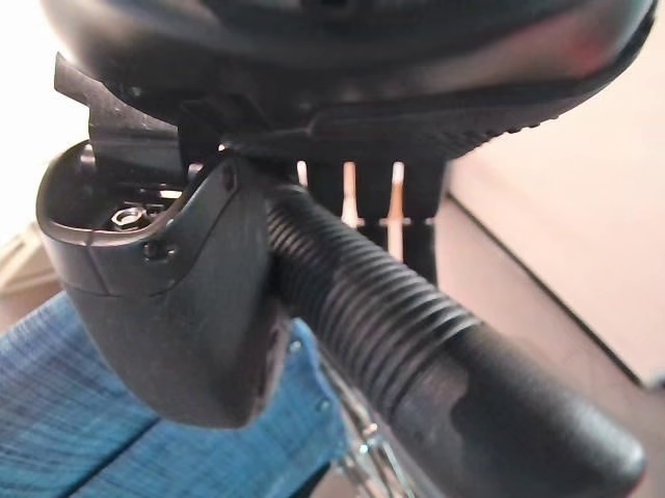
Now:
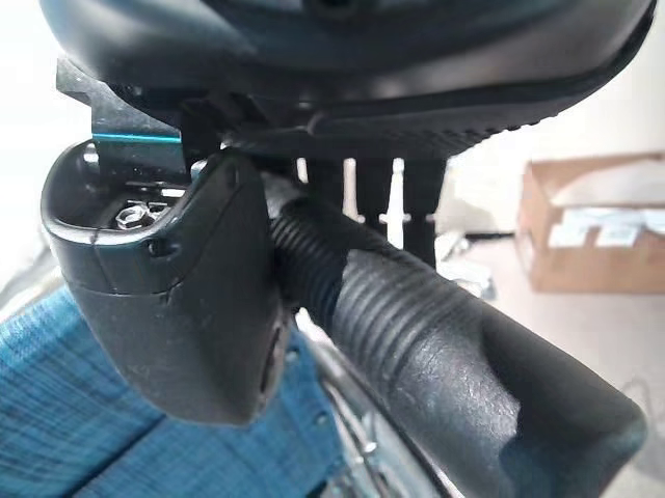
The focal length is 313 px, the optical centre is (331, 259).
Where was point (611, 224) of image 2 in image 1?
hidden
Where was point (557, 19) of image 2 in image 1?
on the gripper
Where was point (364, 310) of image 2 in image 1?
moved
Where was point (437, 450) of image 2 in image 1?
on the gripper
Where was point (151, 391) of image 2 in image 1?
on the gripper
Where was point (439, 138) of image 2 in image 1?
on the gripper
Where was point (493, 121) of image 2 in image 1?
on the gripper
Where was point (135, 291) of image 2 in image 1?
on the gripper
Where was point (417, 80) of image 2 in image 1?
on the gripper
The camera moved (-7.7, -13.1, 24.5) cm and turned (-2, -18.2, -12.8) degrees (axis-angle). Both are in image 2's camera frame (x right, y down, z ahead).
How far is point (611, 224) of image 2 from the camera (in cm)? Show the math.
Match in image 1: hidden, so can't triangulate
Depth ~ 72.0 cm
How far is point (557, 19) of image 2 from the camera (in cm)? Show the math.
Match in image 1: it moves with the camera, so can't triangulate
Depth ~ 4.4 cm
